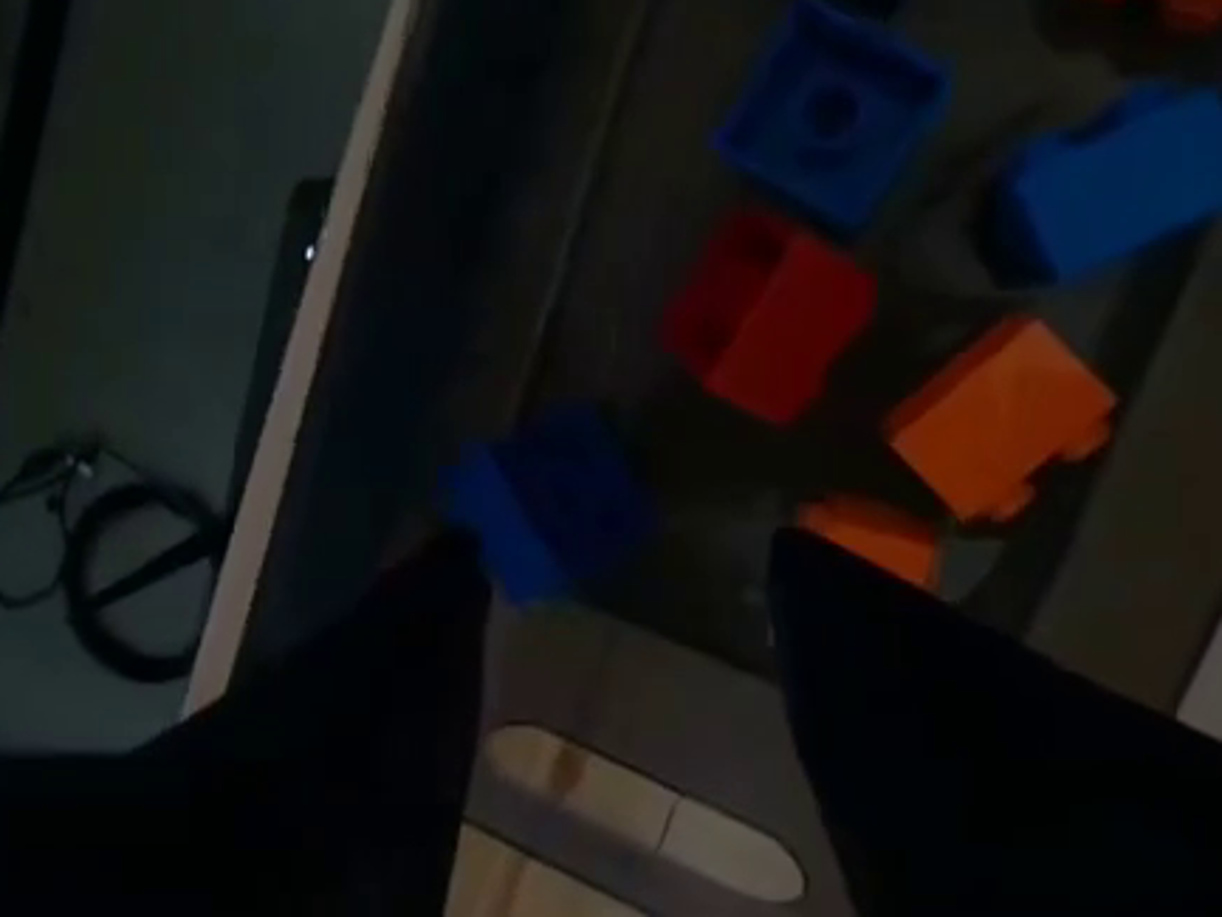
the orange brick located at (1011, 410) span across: 1.2 in
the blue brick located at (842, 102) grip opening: 1.2 in
